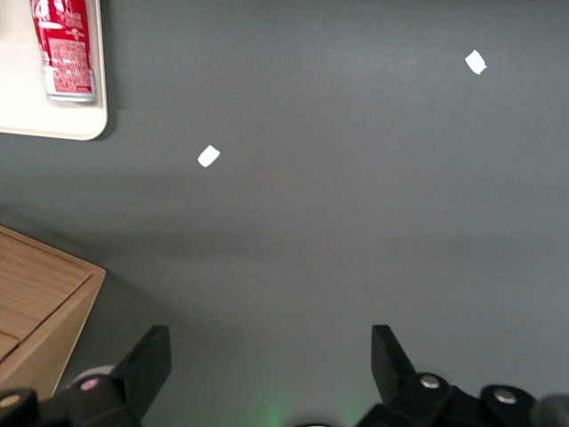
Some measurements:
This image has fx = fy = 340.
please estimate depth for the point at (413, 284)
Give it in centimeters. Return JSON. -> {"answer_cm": 54.9}
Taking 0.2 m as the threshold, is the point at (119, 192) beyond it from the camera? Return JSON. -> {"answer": true}
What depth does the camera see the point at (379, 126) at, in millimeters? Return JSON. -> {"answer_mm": 466}
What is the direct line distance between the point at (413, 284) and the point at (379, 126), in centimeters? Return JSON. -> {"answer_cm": 25.8}
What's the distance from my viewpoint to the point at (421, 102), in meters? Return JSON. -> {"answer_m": 0.458}
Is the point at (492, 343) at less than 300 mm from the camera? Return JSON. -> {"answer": false}
